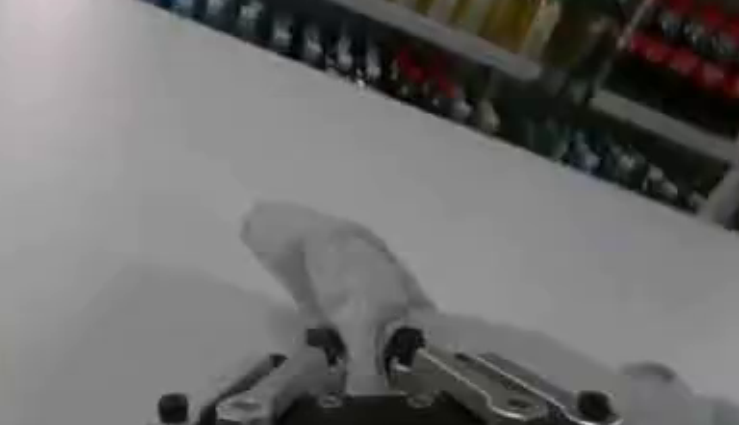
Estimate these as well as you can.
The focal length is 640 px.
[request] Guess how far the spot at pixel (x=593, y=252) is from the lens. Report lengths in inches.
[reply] That's 20.6 in.
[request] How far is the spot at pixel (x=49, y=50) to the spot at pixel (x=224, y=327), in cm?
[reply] It comes to 26.8 cm.
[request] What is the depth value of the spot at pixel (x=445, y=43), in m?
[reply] Looks like 1.340 m.
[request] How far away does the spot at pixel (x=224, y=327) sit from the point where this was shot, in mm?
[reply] It's roughly 286 mm from the lens.
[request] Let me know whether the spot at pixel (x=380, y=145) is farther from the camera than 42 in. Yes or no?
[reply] no
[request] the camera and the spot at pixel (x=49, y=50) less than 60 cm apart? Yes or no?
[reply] yes
